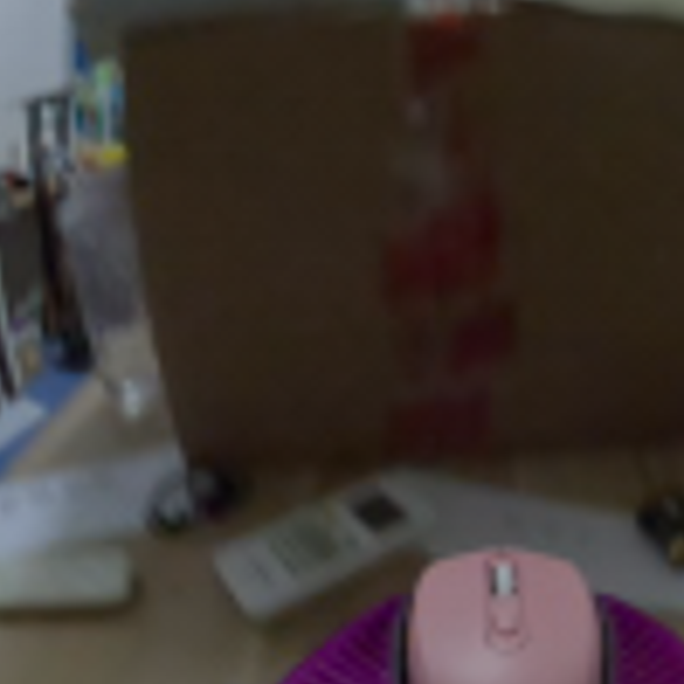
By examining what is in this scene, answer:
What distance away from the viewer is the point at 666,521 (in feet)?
1.071

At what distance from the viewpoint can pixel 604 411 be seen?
40.9 cm

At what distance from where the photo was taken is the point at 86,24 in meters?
0.364

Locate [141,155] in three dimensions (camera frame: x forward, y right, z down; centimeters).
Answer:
(35.2, -13.0, -11.5)

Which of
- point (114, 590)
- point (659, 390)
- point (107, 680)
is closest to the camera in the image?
point (107, 680)

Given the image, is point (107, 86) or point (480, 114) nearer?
point (480, 114)

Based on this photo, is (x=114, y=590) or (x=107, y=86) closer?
(x=114, y=590)

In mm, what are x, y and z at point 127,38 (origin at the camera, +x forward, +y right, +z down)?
(323, -144, -185)

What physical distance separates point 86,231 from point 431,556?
0.374m

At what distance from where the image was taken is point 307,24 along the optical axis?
313 mm

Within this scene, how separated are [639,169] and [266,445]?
12.49 inches

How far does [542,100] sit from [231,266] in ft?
0.699

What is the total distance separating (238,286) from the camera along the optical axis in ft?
1.257

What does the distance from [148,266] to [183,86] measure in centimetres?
11.6

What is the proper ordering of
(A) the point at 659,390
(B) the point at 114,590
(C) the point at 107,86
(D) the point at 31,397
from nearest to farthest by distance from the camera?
(B) the point at 114,590 < (A) the point at 659,390 < (D) the point at 31,397 < (C) the point at 107,86

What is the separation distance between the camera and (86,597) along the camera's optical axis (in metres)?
0.322

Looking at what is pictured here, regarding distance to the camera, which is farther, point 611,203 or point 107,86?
point 107,86

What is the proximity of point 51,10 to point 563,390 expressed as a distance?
3.533 metres

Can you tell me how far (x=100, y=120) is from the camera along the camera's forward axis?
9.759 feet

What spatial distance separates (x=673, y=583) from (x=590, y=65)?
0.315 m

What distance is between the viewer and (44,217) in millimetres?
2308

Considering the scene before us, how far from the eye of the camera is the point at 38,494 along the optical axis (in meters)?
0.441

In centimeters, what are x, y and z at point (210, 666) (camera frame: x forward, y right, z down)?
(28.7, -8.0, 17.0)
